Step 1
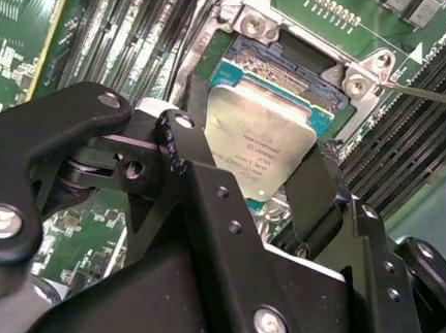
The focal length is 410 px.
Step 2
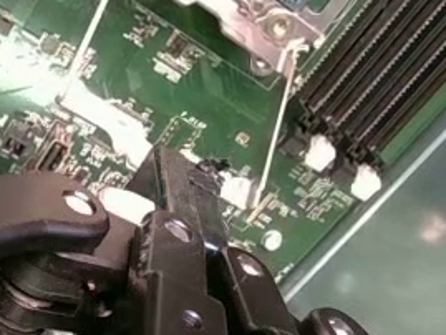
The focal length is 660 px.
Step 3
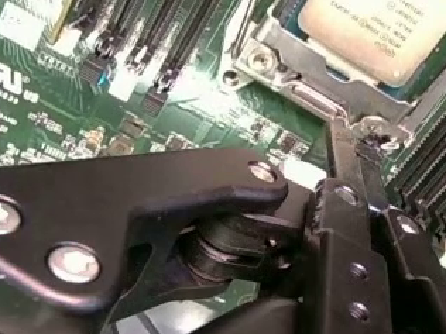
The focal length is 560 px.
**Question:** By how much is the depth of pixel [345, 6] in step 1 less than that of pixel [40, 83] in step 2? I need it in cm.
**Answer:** 6.8cm.

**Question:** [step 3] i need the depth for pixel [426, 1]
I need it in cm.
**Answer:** Approx. 16.9cm.

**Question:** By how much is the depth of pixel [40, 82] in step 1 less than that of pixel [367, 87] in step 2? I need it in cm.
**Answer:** 9.3cm.

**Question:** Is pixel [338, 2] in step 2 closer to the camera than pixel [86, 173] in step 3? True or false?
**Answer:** False.

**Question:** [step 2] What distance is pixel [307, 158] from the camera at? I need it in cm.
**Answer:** Approx. 21.9cm.

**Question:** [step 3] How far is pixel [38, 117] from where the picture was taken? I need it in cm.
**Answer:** Approx. 20.8cm.

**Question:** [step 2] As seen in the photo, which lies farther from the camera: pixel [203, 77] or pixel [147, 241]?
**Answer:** Pixel [203, 77].

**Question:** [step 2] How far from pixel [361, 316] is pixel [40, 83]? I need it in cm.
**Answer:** Approx. 13.0cm.

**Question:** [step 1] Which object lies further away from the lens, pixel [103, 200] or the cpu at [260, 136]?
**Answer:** Pixel [103, 200].

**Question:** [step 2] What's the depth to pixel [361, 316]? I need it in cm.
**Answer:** Approx. 22.1cm.

